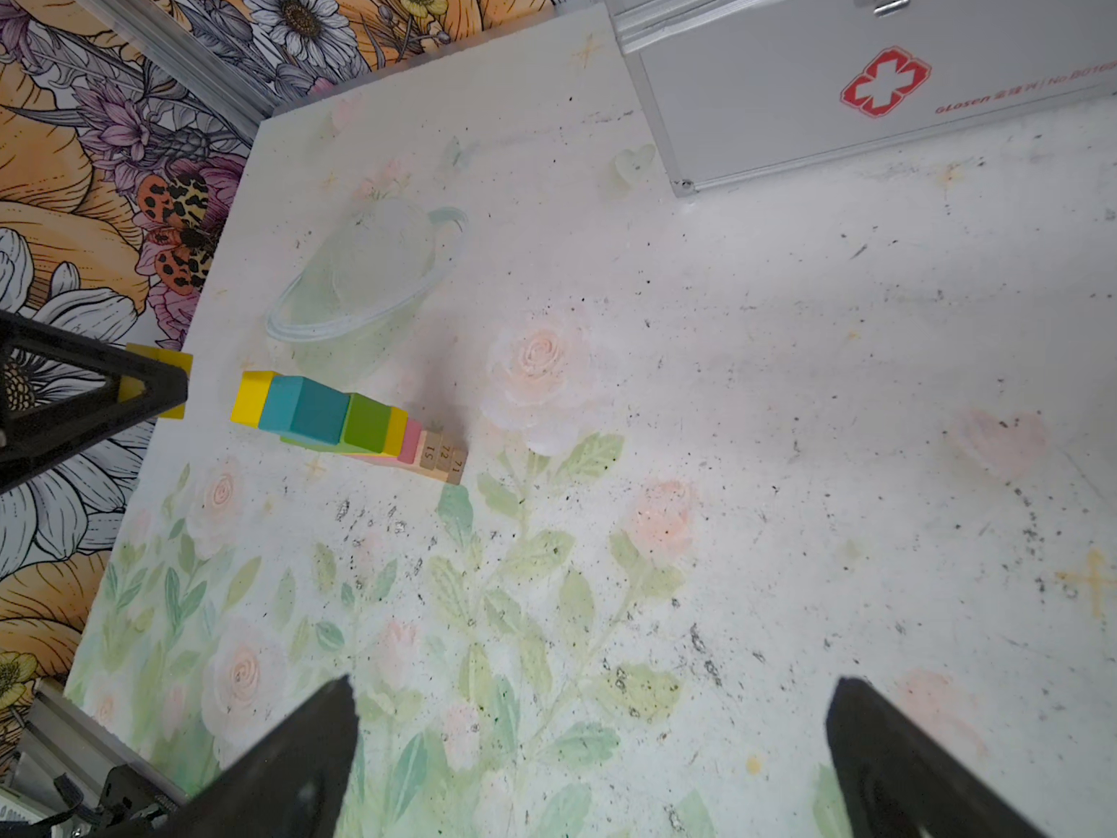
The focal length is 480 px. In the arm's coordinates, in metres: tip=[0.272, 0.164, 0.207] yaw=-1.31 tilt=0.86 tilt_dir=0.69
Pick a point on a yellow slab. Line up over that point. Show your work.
Yellow slab: pixel (256, 381)
Where the gripper would land: (745, 629)
Error right in the picture ≈ -0.248 m
Error up in the picture ≈ 0.132 m
Picture right, in the arm's axes = (cos(yaw), sin(yaw)) = (cos(-1.31), sin(-1.31)) = (0.258, -0.966)
Picture up, in the arm's axes = (-sin(yaw), cos(yaw)) = (0.966, 0.258)
Move = error right × picture right + error up × picture up = -0.248 × (0.258, -0.966) + 0.132 × (0.966, 0.258) = (0.064, 0.274) m
Target = tip + move = (0.272, 0.164) + (0.064, 0.274) = (0.336, 0.438) m
Distance to move = √(0.064² + 0.274²) = 0.281 m
Lined up before moving (within 0.02 m)? 0.281 ≥ 0.02, so no
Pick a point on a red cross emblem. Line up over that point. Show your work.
Red cross emblem: pixel (897, 71)
Where the gripper would land: (745, 629)
Error right in the picture ≈ 0.108 m
Error up in the picture ≈ 0.259 m
Picture right, in the arm's axes = (cos(yaw), sin(yaw)) = (cos(-1.31), sin(-1.31)) = (0.258, -0.966)
Picture up, in the arm's axes = (-sin(yaw), cos(yaw)) = (0.966, 0.258)
Move = error right × picture right + error up × picture up = 0.108 × (0.258, -0.966) + 0.259 × (0.966, 0.258) = (0.278, -0.038) m
Target = tip + move = (0.272, 0.164) + (0.278, -0.038) = (0.550, 0.126) m
Distance to move = √(0.278² + (-0.038)²) = 0.281 m
Lined up before moving (within 0.02 m)? 0.281 ≥ 0.02, so no
